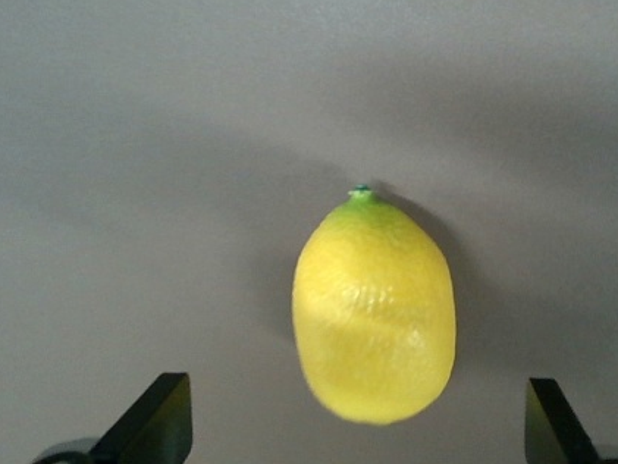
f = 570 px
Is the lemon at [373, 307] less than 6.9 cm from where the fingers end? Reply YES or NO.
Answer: YES
